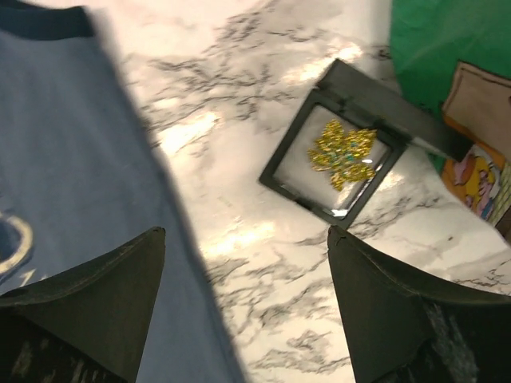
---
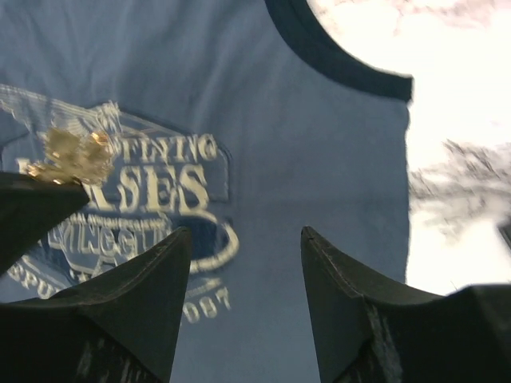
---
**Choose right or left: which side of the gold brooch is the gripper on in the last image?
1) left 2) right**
2)

